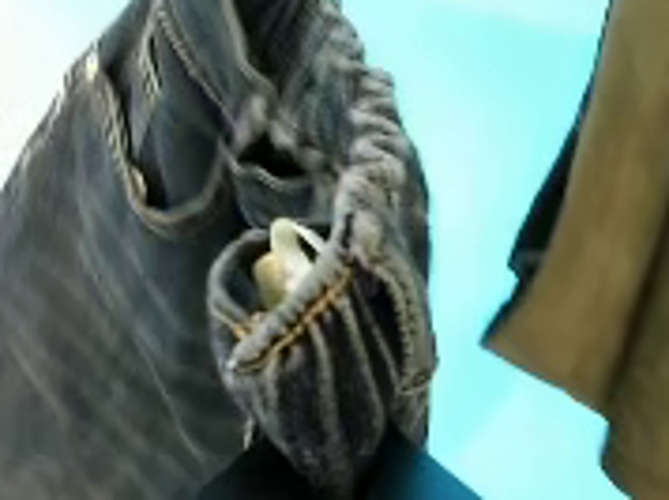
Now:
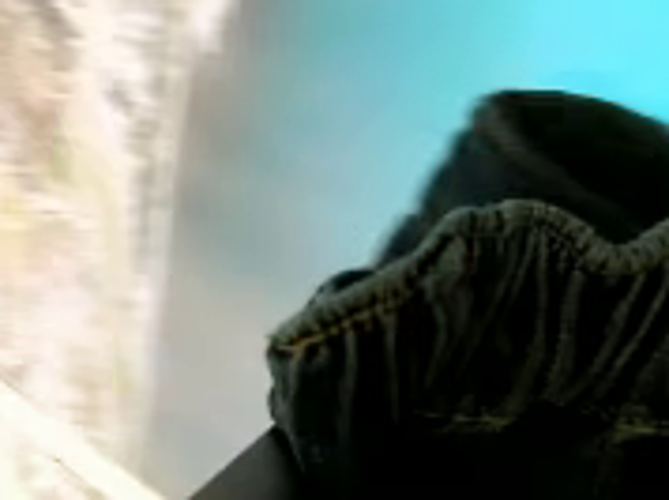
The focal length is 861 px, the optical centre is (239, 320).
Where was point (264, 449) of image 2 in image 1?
on the gripper
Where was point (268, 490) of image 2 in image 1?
on the gripper
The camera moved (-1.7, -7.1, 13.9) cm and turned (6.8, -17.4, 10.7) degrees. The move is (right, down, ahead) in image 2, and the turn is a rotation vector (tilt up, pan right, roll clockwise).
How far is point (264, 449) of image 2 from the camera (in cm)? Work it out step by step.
In image 1: it moves with the camera, so can't triangulate
Estimated depth ≈ 13.8 cm
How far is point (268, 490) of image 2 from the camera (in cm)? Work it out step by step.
In image 1: it moves with the camera, so can't triangulate
Estimated depth ≈ 12.4 cm
